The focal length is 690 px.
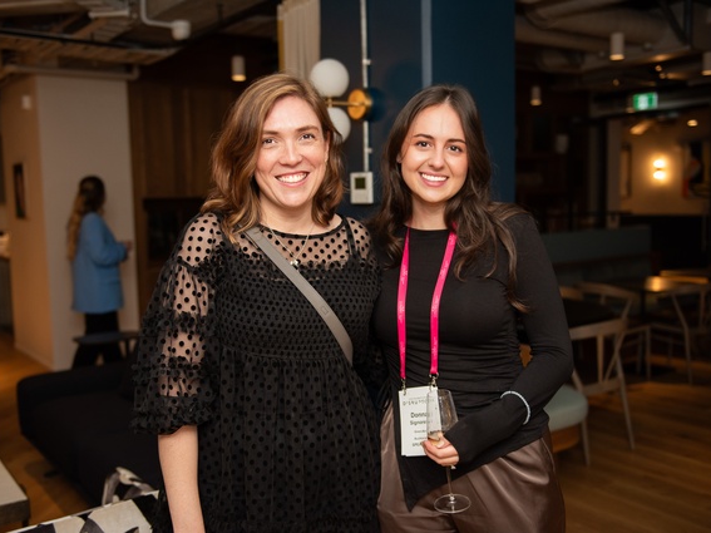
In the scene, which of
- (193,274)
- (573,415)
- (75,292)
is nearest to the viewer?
(193,274)

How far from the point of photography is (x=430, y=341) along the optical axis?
1.65m

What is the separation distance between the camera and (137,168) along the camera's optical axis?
23.2 ft

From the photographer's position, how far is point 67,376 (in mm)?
4382

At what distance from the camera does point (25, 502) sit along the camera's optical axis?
2509 millimetres

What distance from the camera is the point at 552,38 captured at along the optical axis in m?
6.13

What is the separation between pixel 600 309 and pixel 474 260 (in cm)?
311

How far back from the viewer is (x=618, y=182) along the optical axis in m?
11.3

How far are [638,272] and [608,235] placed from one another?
2.22 feet

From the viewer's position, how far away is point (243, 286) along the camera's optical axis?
1.45 meters

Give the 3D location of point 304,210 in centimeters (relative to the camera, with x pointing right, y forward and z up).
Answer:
(-12, 159, 13)

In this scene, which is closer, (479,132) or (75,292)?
(479,132)

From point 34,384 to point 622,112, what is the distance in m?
9.07

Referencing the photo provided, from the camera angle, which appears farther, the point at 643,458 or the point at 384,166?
the point at 643,458

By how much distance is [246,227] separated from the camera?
1.50m

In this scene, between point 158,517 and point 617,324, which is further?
point 617,324

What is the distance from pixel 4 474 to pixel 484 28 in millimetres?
2754

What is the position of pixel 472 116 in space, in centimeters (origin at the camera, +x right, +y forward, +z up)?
(28, 169, 37)

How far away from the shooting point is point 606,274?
25.6 feet

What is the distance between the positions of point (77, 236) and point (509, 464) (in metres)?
4.94

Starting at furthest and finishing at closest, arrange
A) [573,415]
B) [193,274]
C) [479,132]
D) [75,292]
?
[75,292] → [573,415] → [479,132] → [193,274]

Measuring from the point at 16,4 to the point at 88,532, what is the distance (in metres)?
3.63

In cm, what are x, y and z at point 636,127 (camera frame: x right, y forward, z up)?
(537, 1337, 266)
